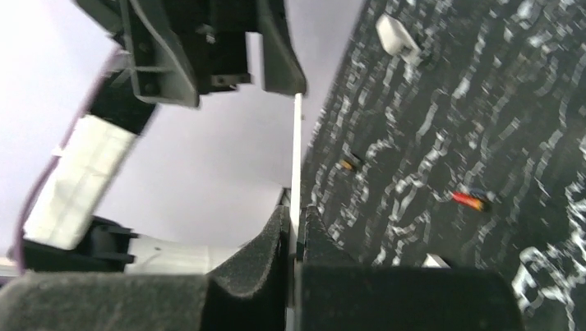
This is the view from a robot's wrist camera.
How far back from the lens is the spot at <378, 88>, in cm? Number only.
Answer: 63.8
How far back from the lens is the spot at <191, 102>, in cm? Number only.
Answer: 23.0
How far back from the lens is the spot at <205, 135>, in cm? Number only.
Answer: 80.1
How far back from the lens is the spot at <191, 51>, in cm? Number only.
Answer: 29.4
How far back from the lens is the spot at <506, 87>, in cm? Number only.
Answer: 39.8
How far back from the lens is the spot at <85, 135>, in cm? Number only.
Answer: 38.3
